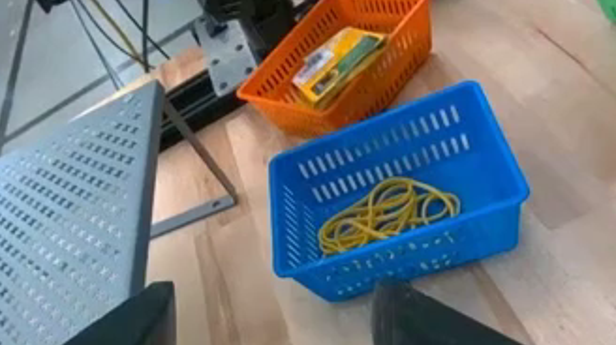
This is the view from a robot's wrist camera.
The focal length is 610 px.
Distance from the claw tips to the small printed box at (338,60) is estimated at 16.5 inches.
